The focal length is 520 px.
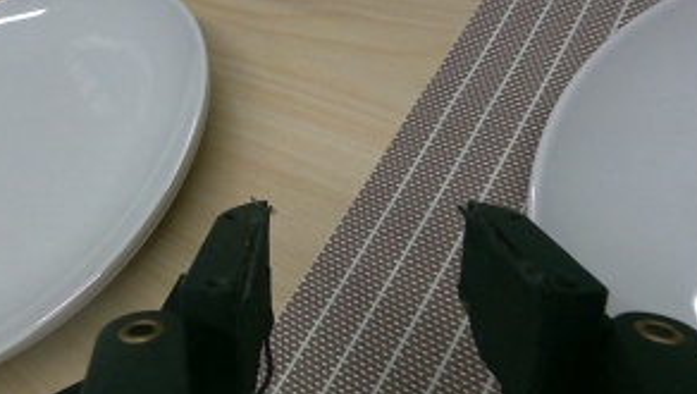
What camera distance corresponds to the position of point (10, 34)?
10.13 inches

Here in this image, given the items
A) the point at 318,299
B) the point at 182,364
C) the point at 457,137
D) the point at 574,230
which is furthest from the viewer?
the point at 457,137

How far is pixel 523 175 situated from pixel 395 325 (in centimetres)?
6.4

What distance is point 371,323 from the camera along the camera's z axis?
154 mm

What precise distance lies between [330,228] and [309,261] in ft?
0.045

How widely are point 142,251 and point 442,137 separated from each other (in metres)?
0.116

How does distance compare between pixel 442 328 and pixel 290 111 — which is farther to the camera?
pixel 290 111

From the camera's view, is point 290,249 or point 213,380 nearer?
point 213,380

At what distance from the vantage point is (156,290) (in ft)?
0.578

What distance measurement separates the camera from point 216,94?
0.725 feet

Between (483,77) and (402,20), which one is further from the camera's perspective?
(402,20)

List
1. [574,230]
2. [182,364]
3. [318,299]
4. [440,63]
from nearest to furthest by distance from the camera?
[182,364]
[574,230]
[318,299]
[440,63]

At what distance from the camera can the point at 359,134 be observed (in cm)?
19.2

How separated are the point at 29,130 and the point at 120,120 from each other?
0.163ft

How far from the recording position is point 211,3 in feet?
0.842

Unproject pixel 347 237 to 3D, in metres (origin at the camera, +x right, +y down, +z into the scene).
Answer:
(-0.001, 0.013, 0.171)

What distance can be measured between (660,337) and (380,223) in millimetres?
107

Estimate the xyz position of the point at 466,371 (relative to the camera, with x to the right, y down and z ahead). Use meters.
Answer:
(0.032, 0.047, 0.142)

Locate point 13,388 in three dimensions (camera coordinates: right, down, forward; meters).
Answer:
(-0.114, 0.065, 0.167)

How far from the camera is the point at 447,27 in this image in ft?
0.692

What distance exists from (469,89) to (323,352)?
0.351 ft

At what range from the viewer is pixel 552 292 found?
7.0cm

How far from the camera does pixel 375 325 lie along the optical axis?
15.3cm
